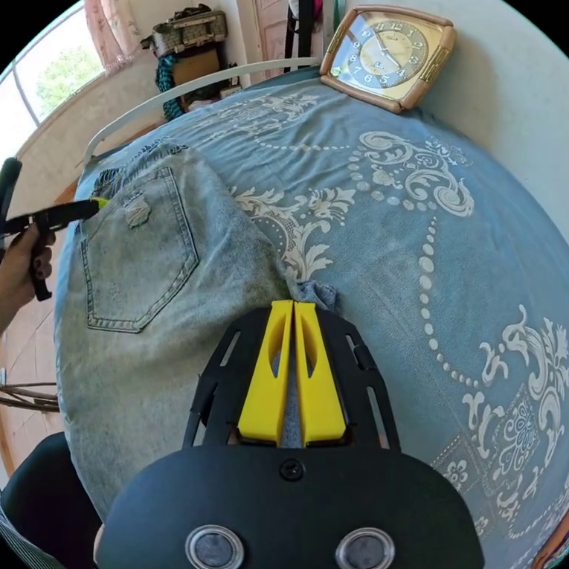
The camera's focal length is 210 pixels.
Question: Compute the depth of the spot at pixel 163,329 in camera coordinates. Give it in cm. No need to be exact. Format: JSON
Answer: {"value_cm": 20}

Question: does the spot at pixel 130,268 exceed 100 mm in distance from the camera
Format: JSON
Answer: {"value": true}

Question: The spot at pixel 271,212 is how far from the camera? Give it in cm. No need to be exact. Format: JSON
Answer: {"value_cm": 27}

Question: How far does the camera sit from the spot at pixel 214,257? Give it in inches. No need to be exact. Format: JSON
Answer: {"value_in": 8}

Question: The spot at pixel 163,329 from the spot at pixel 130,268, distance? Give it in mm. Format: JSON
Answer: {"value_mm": 94}

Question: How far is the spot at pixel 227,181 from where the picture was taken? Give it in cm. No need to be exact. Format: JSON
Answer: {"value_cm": 31}

